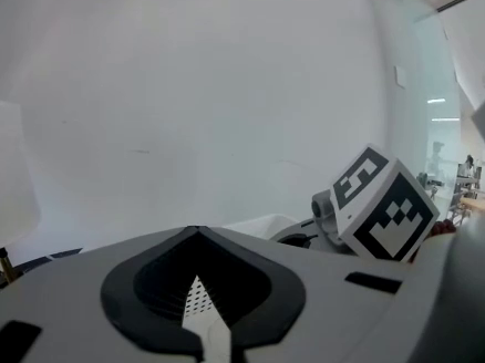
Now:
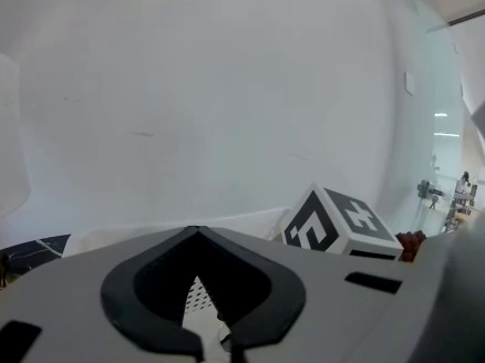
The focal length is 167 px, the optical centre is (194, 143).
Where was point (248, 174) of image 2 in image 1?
[242, 182]
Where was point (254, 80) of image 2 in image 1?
[241, 92]
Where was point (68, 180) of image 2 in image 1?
[73, 198]
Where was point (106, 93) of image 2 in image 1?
[103, 114]
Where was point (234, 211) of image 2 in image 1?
[231, 218]
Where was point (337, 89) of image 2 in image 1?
[324, 92]
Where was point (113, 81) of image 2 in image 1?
[109, 103]
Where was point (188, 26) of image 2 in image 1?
[175, 45]
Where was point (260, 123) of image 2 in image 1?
[250, 133]
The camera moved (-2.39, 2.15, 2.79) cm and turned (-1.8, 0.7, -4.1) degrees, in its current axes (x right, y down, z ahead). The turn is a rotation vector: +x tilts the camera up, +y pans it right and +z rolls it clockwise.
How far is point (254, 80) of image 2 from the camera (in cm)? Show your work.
Same point in image 1: (241, 92)
Lens distortion: too large to triangulate
Depth by eye ≈ 42.4 cm
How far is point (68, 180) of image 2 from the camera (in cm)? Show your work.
Same point in image 1: (73, 198)
Lens distortion: too large to triangulate
Depth by eye ≈ 46.0 cm
